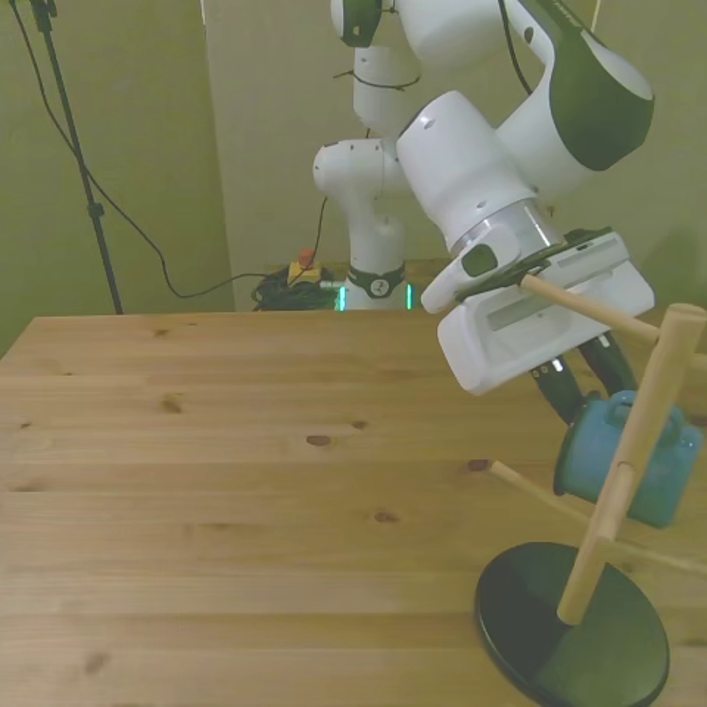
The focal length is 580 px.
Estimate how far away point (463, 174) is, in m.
0.492
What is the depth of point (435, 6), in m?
0.631
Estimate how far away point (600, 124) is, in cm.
47.5
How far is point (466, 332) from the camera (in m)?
0.456
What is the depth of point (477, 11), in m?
0.593
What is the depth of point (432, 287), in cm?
48.8
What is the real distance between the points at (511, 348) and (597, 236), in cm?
16.8
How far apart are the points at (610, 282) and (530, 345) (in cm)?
10.8
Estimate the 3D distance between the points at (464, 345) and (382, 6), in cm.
54.1
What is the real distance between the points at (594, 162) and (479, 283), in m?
0.160
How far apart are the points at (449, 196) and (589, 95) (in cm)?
13.2
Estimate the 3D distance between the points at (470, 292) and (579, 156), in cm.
16.5
